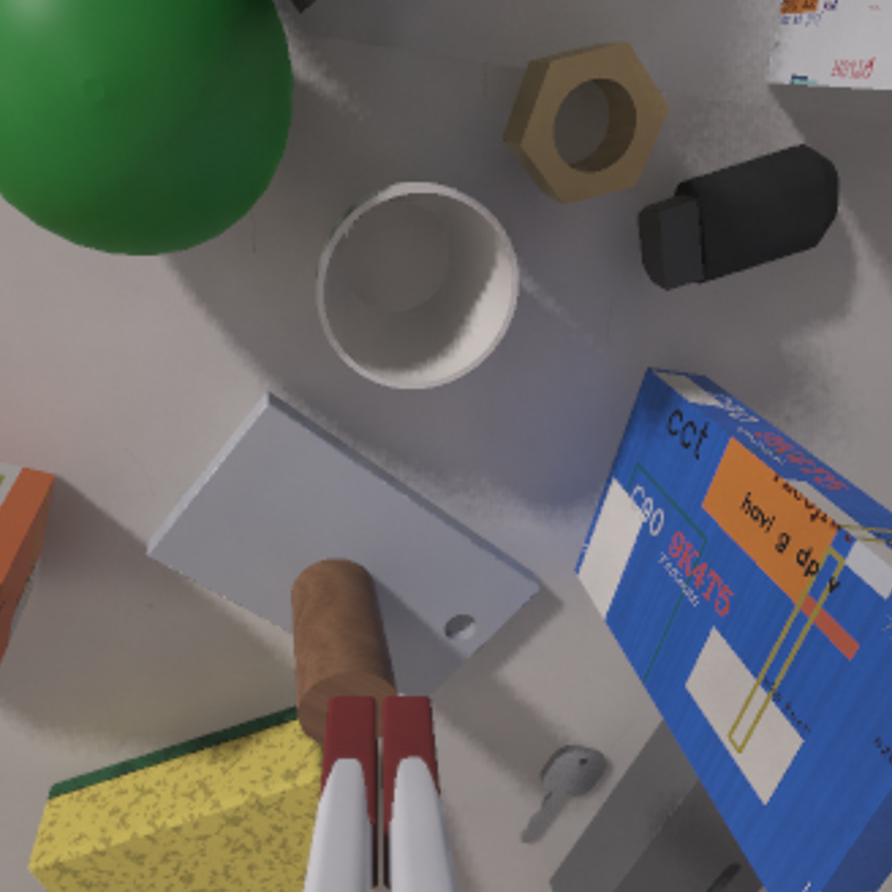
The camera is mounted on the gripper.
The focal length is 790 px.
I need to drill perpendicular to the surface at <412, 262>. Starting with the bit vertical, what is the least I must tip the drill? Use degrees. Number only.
0
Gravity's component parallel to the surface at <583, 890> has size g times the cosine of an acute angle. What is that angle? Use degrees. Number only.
0
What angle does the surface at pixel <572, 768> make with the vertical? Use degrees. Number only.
89
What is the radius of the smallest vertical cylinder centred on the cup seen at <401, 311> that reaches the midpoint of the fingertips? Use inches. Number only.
2.6
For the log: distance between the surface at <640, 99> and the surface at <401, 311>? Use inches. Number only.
3.1
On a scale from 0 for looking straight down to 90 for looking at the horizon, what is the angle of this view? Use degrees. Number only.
29
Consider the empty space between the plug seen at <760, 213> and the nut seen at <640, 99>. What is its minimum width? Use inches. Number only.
0.4
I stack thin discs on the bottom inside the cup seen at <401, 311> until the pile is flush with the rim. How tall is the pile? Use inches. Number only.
1.4
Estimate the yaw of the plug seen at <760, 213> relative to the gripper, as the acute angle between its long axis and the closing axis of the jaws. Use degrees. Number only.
16
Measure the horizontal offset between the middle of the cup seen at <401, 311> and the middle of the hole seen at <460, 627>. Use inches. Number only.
4.9
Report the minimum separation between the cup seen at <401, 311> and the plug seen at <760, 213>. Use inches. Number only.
1.8
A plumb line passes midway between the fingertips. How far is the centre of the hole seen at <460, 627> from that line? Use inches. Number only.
2.9
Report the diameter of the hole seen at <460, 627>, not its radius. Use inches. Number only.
0.4
